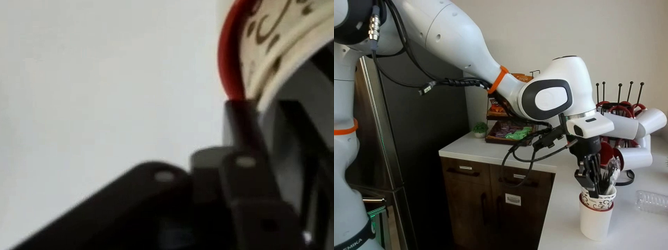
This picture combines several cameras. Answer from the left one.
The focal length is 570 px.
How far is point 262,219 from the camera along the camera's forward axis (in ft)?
0.331

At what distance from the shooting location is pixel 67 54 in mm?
319

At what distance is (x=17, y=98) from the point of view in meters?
0.336

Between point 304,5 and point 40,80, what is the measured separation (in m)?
0.200

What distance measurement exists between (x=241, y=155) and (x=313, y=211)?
2.3cm

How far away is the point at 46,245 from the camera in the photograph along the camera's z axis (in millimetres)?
100

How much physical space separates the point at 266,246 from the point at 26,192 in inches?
12.35

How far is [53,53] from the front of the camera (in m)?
0.317

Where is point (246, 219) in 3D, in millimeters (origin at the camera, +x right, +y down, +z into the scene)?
(14, 16, 101)

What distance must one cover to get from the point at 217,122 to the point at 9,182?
14.3 cm

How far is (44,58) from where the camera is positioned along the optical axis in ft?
1.048

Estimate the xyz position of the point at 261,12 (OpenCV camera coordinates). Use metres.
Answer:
(0.031, -0.037, 0.182)

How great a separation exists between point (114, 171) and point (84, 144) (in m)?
0.031

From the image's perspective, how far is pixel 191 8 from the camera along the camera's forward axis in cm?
30.4

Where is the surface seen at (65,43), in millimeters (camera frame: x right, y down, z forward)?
(-57, -46, 314)

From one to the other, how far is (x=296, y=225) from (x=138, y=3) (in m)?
0.220

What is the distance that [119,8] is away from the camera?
30.2 cm

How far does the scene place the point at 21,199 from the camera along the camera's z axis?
0.392 metres
